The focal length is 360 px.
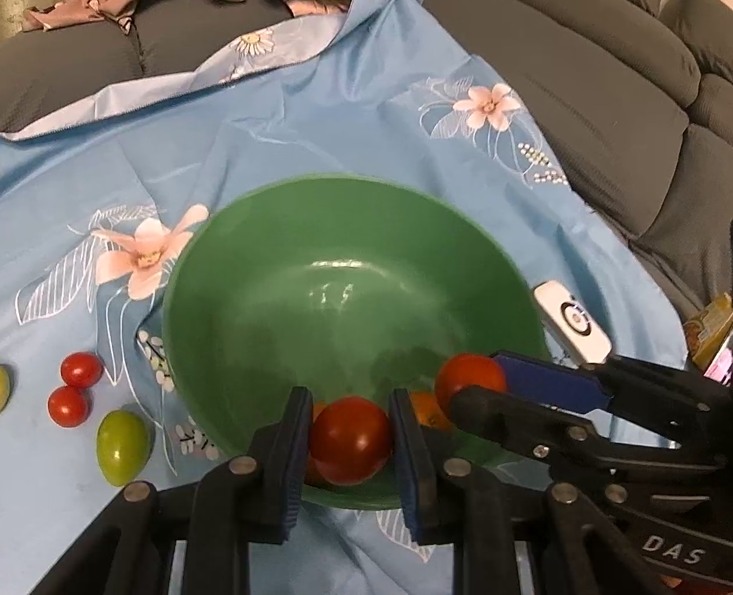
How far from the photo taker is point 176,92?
387 mm

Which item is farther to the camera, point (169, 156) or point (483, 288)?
point (169, 156)

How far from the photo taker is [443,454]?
0.275 feet

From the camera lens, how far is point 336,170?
38.5cm

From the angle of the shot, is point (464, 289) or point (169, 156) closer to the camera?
point (464, 289)

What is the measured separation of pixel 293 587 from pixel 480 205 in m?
0.43

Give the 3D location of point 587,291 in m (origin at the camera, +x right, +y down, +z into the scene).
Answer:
(0.250, -0.009, 0.346)

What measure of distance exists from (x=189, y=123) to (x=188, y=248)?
1.079 feet

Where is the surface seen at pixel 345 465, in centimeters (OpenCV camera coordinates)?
(-0.6, 5.1, 10.0)

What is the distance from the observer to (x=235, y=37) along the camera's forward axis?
426 mm

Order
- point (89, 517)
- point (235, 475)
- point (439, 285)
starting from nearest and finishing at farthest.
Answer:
point (235, 475) → point (89, 517) → point (439, 285)

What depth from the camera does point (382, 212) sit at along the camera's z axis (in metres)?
0.26

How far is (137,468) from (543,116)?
0.73 metres

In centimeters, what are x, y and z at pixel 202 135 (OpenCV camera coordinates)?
(-19.9, -20.1, 37.2)

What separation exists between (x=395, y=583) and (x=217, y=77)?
596 mm

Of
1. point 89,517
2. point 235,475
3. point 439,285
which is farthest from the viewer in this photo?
point 439,285

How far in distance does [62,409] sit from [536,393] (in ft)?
0.87

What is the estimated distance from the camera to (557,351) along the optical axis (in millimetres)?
292

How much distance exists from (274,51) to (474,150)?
13.77 inches

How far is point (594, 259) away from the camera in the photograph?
1.274 feet

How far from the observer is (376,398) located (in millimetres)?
223

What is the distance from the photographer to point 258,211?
22.1cm

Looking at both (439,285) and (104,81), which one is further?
(104,81)
